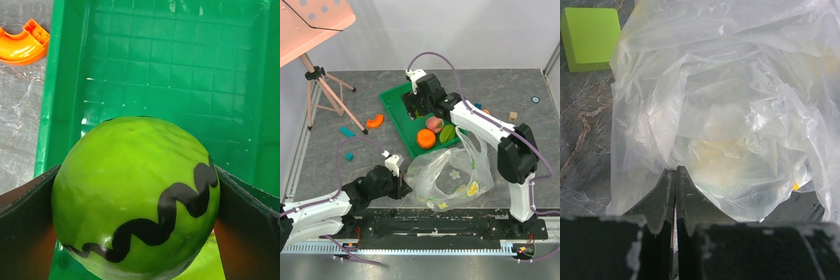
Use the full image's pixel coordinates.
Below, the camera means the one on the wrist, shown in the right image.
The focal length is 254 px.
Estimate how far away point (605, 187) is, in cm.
15.1
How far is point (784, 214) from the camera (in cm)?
23.2
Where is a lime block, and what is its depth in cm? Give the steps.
Position in the image: (589, 38)
Opposite edges: (562, 39), (616, 39)
Size in the image = 616 - 562 = 54 px
Actual size ≈ 2.7 cm
Depth = focal length * actual size / size in the image = 254 * 2.7 / 54 = 12.7 cm
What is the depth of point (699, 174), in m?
0.166
